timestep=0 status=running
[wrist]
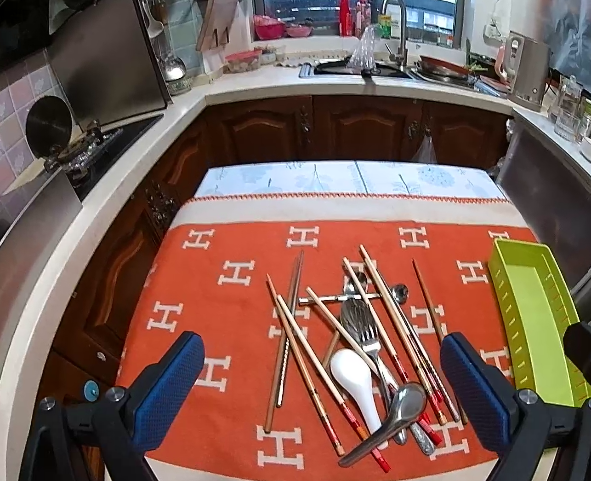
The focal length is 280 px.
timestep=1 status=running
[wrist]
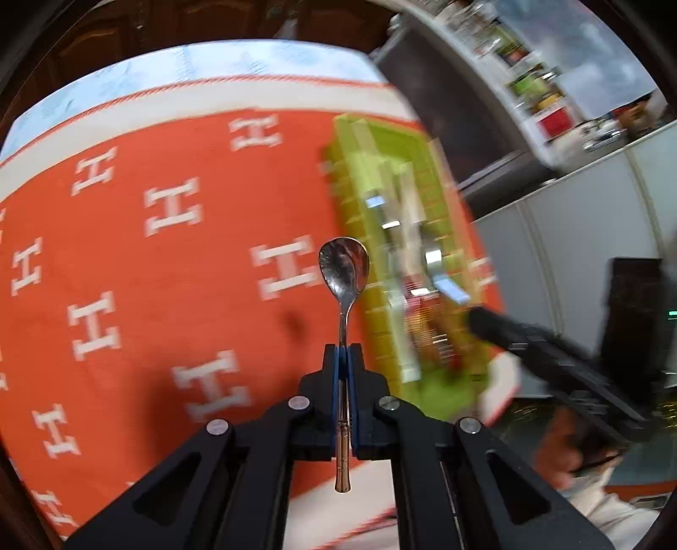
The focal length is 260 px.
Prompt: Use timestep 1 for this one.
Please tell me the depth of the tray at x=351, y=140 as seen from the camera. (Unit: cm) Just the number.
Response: 22.3

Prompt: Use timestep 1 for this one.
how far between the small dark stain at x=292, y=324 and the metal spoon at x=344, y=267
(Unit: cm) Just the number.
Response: 8.9

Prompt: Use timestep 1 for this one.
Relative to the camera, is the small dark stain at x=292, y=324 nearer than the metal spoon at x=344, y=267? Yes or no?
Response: no

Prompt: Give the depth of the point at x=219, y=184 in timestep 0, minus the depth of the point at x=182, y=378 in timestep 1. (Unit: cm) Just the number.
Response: 42.4

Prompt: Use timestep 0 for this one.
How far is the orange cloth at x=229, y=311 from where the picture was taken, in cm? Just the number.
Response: 35.3

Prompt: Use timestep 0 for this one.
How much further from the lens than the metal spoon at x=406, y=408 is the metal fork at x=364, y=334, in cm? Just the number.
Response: 7.4

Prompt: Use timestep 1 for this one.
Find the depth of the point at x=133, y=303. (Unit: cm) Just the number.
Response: 15.0

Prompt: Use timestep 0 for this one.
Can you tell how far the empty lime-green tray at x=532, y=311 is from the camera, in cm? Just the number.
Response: 29.5

